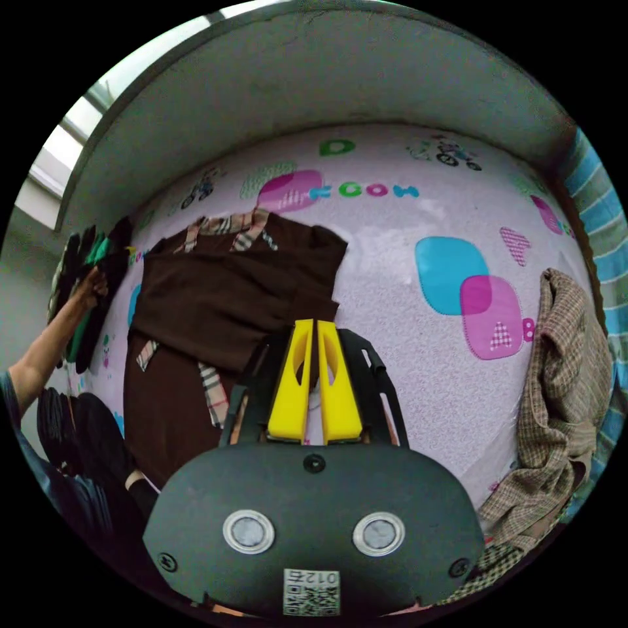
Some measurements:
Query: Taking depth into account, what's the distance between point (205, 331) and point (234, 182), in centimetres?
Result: ~38.3 cm
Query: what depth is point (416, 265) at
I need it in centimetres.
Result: ~23.8 cm
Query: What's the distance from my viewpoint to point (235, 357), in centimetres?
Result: ~25.5 cm
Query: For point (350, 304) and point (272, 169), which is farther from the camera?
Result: point (272, 169)
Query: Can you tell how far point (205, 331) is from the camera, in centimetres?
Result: ~27.8 cm
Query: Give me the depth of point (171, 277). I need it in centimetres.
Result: ~31.8 cm
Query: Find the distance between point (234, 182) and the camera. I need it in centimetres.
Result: ~36.6 cm
